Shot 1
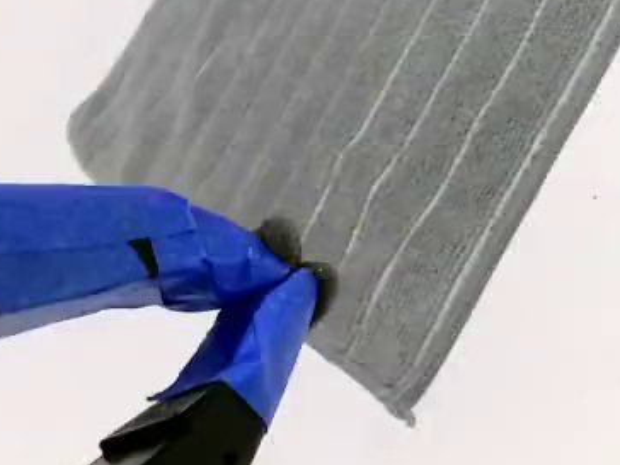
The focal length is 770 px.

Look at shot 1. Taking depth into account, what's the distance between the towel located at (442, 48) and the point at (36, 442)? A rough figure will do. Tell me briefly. Somewhere around 23 centimetres.
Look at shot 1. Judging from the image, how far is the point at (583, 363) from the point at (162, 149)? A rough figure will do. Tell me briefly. Around 22 centimetres, point to point.
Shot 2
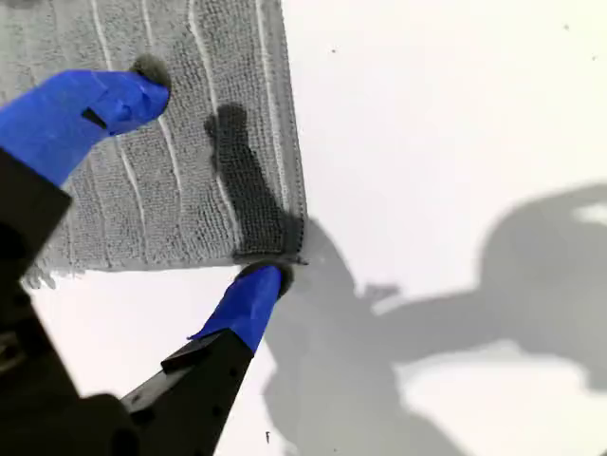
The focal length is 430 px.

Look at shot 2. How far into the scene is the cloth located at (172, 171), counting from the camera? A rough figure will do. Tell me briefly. Depth: 18 centimetres.
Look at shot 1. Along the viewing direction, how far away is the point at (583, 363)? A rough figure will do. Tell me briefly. Approximately 19 centimetres.
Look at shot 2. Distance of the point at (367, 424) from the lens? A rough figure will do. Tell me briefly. Its depth is about 16 centimetres.
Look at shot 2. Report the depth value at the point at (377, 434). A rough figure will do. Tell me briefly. The camera is 16 centimetres from the point at (377, 434).
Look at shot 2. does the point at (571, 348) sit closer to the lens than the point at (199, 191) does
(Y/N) Y
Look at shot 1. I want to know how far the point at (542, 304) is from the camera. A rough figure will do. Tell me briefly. It's about 20 centimetres away.
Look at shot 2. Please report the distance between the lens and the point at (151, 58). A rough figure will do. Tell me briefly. It's about 17 centimetres away.
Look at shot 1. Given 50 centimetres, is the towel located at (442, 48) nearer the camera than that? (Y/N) Y
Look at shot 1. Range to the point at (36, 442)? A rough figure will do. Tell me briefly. Approximately 33 centimetres.
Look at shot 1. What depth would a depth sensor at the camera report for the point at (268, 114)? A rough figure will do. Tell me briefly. Approximately 30 centimetres.
